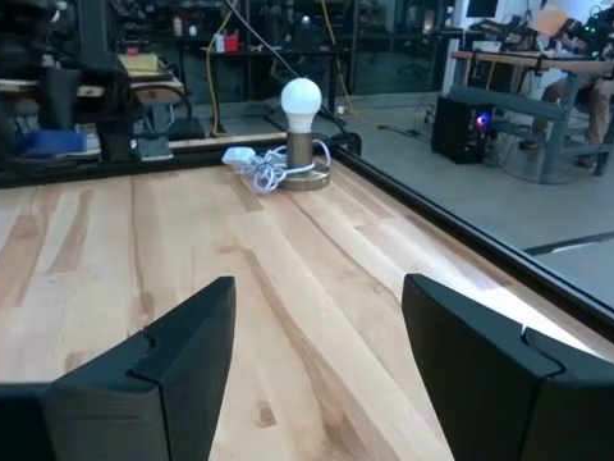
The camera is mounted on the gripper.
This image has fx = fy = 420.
measured depth of the spot at 321,135 ... 74.8 cm
depth to the spot at 398,168 ... 326.2 cm
closer to camera (the spot at 274,345 vs the spot at 283,266) ... the spot at 274,345
